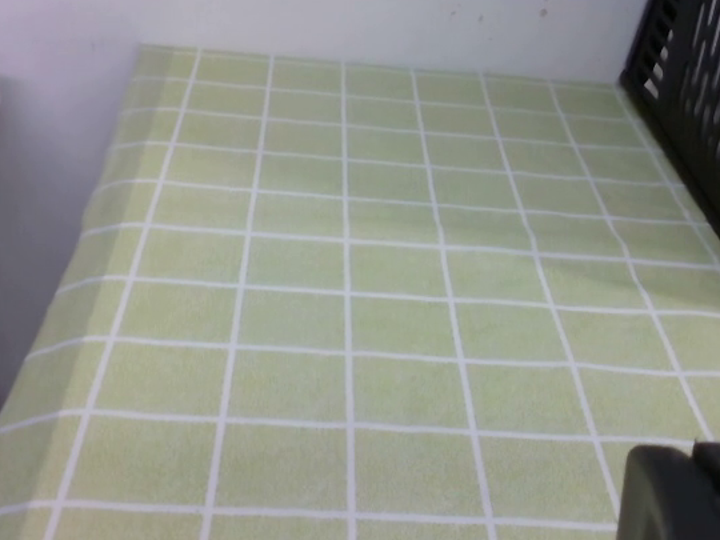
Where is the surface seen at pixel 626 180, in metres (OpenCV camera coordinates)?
(0.160, -0.054, 0.488)

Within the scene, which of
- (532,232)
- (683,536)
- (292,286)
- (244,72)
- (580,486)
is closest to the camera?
(683,536)

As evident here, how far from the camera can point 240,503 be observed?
10.94 inches

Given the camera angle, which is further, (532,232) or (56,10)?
(56,10)

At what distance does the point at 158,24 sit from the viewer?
0.559 meters

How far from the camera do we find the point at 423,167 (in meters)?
0.476

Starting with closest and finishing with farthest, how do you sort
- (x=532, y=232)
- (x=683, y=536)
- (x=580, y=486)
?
(x=683, y=536)
(x=580, y=486)
(x=532, y=232)

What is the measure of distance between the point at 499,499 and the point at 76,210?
0.462 m

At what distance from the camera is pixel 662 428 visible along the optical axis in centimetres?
32.8

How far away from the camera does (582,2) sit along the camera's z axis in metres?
0.567

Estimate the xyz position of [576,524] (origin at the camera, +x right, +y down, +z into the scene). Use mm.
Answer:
(77, 91, 286)

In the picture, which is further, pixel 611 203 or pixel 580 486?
pixel 611 203

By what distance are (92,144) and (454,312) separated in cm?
35.4

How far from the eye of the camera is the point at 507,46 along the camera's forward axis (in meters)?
0.583

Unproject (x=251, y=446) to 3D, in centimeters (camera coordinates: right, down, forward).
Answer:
(-4.0, 6.5, 29.8)

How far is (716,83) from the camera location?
471mm

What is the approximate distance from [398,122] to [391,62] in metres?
0.087

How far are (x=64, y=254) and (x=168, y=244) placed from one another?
0.315m

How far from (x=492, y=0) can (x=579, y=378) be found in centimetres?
31.6

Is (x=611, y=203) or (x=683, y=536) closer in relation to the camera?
(x=683, y=536)

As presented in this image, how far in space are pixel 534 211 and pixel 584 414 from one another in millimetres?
152

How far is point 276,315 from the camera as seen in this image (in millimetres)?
358

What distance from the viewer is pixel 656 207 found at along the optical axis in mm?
468
